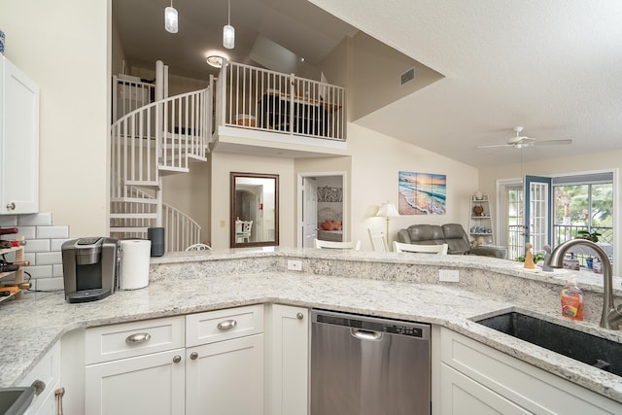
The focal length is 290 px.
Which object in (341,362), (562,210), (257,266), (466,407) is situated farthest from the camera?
(562,210)

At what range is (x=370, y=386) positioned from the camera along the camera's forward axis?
1.42 m

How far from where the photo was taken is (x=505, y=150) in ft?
17.4

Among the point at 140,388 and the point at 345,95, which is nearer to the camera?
the point at 140,388

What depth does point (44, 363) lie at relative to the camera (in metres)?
1.08

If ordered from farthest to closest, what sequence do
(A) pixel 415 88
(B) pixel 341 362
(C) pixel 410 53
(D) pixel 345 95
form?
(D) pixel 345 95, (A) pixel 415 88, (C) pixel 410 53, (B) pixel 341 362

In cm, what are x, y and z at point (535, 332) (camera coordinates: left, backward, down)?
(-105, -137, 59)

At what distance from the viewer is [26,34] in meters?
1.72

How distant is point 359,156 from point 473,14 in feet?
9.57

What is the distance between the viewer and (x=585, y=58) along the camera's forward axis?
9.18ft

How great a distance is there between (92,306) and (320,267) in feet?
4.46

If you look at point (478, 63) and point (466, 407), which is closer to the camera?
point (466, 407)

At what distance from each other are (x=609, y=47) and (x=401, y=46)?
1.80 metres

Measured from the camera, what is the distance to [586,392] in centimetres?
86

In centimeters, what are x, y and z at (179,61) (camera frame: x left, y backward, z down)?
(264, -586, -292)

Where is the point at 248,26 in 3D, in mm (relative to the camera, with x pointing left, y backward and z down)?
(1085, -5062, -3130)

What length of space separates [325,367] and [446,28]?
289 centimetres

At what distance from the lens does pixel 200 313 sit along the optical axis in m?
1.48

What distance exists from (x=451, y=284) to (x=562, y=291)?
600mm

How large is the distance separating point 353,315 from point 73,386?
1.27 metres

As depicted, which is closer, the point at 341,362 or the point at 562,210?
the point at 341,362

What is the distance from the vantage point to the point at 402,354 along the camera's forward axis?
1.37 meters

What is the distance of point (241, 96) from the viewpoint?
6672 millimetres
